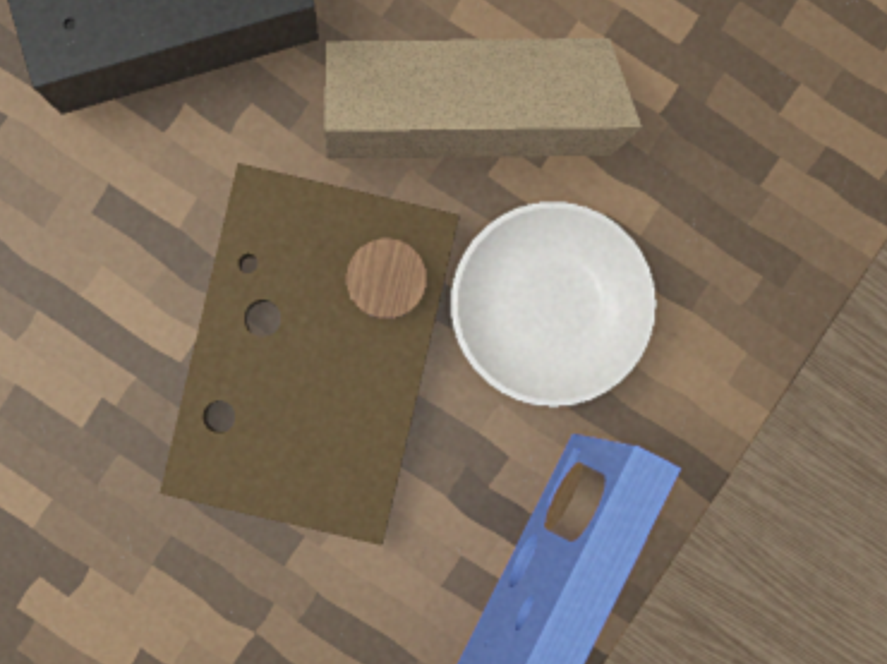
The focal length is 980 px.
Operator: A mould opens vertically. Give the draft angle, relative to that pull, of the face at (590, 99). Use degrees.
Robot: about 48°
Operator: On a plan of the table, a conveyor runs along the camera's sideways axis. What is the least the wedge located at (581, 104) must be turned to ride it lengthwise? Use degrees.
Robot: about 1°
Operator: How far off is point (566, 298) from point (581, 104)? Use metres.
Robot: about 0.099 m
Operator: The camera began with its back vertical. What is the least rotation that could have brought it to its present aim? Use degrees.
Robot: about 84°
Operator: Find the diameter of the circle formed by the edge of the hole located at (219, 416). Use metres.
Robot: about 0.017 m
